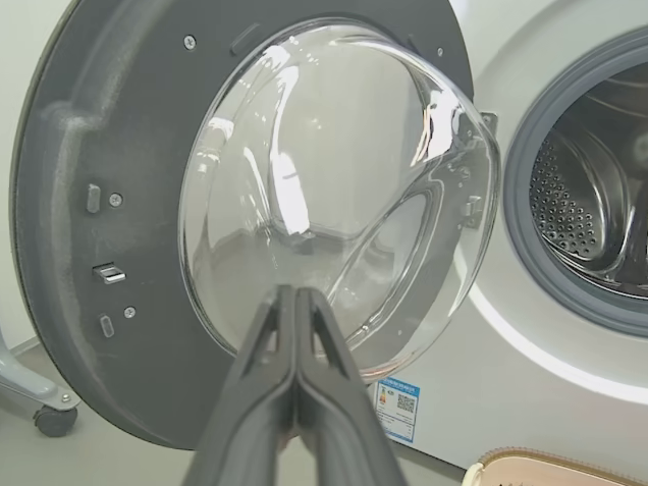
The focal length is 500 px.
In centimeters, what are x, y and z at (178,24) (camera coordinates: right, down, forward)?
(-8.2, -12.4, 28.3)

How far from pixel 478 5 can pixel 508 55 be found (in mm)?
64

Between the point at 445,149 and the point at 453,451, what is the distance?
0.519 metres

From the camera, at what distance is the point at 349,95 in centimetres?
36.1

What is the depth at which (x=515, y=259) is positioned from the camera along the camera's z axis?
0.631 m

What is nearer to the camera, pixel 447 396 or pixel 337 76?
pixel 337 76

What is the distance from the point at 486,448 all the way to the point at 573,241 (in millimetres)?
405

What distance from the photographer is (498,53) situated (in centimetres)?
56.3

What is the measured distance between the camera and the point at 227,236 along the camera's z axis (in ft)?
1.107

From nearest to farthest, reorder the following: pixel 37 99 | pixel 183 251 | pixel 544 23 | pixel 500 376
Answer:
pixel 37 99, pixel 183 251, pixel 544 23, pixel 500 376

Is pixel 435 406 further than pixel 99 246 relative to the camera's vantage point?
Yes

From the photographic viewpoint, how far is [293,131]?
0.343m

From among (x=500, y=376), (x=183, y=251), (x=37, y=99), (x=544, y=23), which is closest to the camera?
(x=37, y=99)

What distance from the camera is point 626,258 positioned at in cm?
87.6

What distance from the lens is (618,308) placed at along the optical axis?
596 millimetres

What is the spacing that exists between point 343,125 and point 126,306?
19.3cm

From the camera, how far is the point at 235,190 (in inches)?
13.07

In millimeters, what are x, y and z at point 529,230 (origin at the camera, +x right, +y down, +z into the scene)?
(249, -14, 615)

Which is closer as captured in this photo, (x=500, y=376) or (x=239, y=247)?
(x=239, y=247)

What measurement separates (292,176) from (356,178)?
2.12 inches

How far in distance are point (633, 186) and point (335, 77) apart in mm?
701

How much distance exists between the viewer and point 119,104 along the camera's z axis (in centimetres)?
27.2

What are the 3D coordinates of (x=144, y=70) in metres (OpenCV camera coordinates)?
(-0.100, -0.096, 0.277)
